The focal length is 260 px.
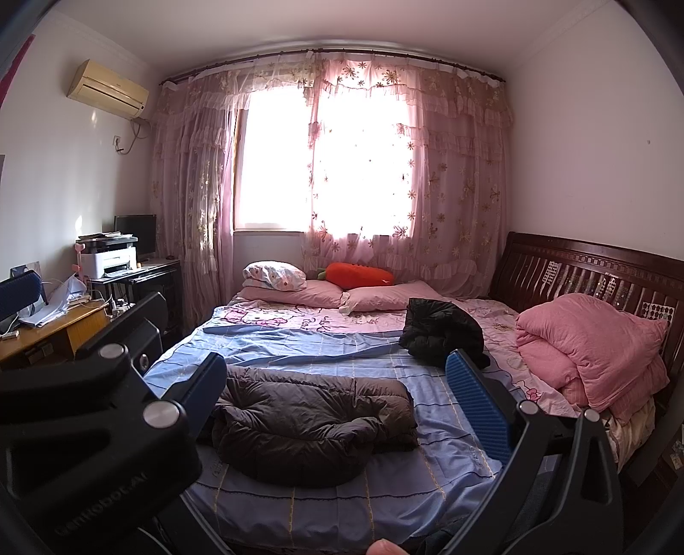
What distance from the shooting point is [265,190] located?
1914mm

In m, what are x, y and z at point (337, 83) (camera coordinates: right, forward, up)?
(-0.011, 1.587, 1.470)

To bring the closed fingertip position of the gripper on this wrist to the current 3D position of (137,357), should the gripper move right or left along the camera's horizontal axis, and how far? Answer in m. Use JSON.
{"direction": "left", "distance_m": 0.061}

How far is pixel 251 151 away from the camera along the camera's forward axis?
183.4cm

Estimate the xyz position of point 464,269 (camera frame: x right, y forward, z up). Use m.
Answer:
(0.969, 1.887, 0.068)

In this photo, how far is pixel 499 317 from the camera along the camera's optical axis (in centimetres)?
143.5

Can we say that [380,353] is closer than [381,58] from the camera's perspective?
Yes

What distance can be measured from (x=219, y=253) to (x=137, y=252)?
2.521 feet

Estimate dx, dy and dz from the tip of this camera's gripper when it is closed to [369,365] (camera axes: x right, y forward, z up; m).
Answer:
(0.113, 0.826, -0.291)

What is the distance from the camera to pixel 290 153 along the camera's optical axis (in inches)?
71.48

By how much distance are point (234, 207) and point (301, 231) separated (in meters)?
0.617

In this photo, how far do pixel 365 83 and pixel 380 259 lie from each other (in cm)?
138.5

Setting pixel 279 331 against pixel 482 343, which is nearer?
pixel 482 343

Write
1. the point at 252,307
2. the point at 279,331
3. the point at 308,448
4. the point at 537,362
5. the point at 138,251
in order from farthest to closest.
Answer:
the point at 138,251 → the point at 252,307 → the point at 279,331 → the point at 537,362 → the point at 308,448

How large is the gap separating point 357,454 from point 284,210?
179.0cm

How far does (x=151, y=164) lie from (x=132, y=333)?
8.578ft

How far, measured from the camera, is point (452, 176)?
5.807 ft

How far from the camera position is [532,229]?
1.535m

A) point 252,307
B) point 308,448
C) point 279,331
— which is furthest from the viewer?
point 252,307

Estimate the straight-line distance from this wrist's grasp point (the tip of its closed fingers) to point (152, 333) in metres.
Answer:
0.088

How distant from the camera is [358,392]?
0.578m

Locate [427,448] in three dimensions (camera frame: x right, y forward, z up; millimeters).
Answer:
(216, 521, -416)

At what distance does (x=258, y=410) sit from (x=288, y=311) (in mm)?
1029

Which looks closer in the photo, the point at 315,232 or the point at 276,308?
the point at 276,308

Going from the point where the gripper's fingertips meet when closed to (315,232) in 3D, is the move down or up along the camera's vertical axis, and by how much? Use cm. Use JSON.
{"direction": "up", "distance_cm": 36.6}

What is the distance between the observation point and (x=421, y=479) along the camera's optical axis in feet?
1.387

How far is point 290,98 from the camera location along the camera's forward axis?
1.670m
